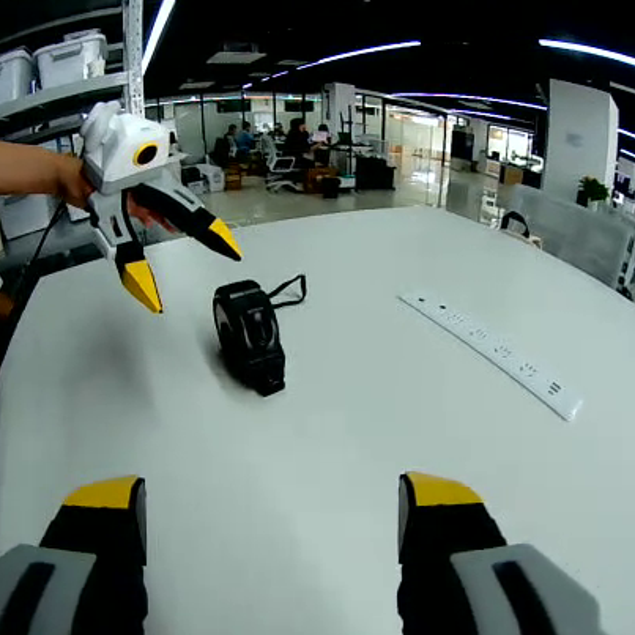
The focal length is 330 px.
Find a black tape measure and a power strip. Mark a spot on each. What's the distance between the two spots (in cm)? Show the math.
Black tape measure: at (246, 325), depth ≈ 29.1 cm
Power strip: at (533, 377), depth ≈ 29.6 cm
Gap across the image ≈ 32.9 cm
Depth gap = 29.6 − 29.1 = 0.5 cm
Distance = √(gap across the image² + depth gap²) = √(32.9² + 0.5²) = 32.9 cm
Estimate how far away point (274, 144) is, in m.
4.655
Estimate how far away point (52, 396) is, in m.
0.300
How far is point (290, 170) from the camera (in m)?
4.424
